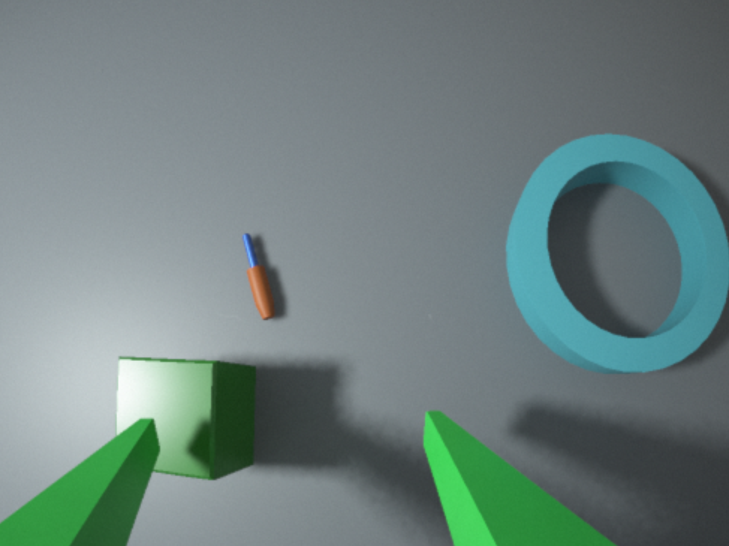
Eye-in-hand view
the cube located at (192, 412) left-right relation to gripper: left
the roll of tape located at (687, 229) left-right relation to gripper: right
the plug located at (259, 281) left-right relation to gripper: left
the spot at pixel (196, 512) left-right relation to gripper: left
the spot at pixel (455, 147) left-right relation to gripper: right
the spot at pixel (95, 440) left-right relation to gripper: left
